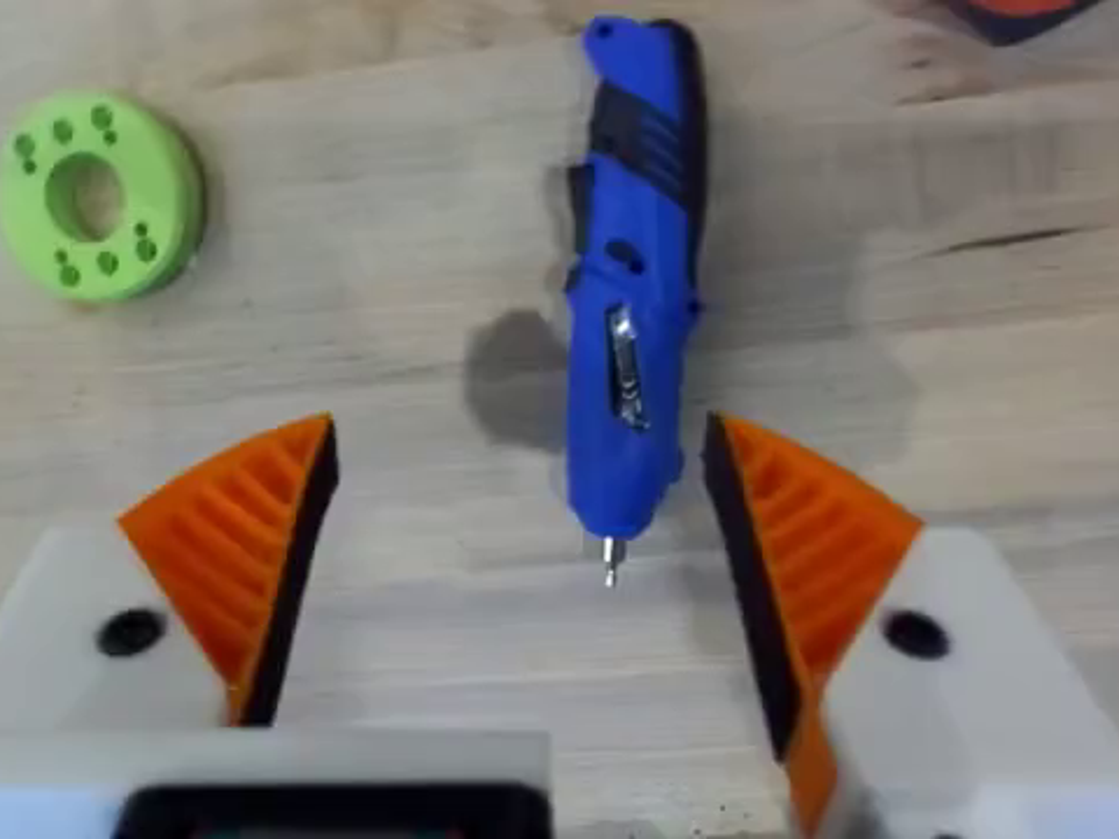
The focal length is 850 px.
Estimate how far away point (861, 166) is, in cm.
34.9
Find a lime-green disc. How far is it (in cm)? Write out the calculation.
Position in the image: (85, 129)
Opposite edges: (99, 94), (99, 299)
Span in the image = 299 - 94 = 205 px
Actual span: about 8.6 cm
Distance from the camera = focal length * actual span / span in the image = 850 * 8.6 / 205 = 35.7 cm
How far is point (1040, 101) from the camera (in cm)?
33.8
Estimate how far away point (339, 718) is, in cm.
41.6
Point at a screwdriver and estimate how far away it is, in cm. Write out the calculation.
Position in the image: (637, 182)
Opposite edges: (569, 300), (697, 303)
Span in the image = sqrt((697 - 569)^2 + (303 - 300)^2) = 128 px
Actual span: about 5.0 cm
Distance from the camera = focal length * actual span / span in the image = 850 * 5.0 / 128 = 33.2 cm
